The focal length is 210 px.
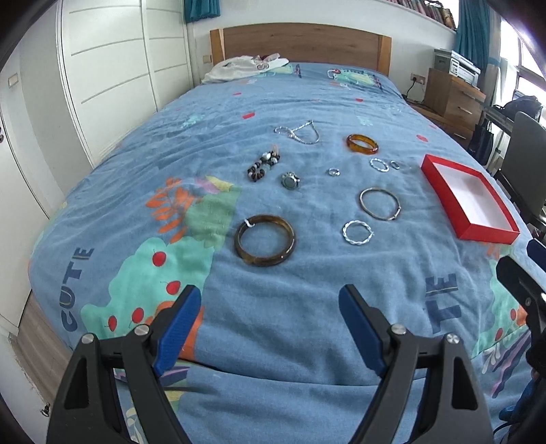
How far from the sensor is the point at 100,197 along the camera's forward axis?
1.196ft

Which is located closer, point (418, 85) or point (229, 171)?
point (229, 171)

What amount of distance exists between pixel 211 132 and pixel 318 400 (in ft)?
1.76

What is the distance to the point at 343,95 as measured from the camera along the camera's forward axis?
2.507 ft

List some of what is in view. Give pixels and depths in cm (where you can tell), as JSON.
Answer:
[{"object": "amber bangle", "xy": [362, 144]}, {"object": "red box", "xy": [444, 191], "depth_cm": 27.6}, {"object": "dark brown bangle", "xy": [264, 240]}, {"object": "thin metal bangle", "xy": [379, 203]}, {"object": "silver chain", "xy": [297, 133]}, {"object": "beaded bracelet", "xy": [260, 165]}]

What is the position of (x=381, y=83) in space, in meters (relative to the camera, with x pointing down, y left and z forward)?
(-1.021, -0.769, 1.039)

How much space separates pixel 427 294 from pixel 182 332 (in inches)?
10.24

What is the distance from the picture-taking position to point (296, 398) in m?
0.15

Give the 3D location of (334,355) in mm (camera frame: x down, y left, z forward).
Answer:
(121, -62, 170)

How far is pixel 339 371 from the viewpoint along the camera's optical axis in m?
0.16

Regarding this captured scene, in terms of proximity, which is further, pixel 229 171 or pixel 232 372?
pixel 229 171

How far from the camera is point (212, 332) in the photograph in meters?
0.19

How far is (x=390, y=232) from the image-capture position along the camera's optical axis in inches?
9.96

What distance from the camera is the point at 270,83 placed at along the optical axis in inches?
37.20

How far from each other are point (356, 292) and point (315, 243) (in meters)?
0.15

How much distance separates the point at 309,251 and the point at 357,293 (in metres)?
0.15

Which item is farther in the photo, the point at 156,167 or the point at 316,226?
the point at 156,167

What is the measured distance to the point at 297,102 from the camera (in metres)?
0.62
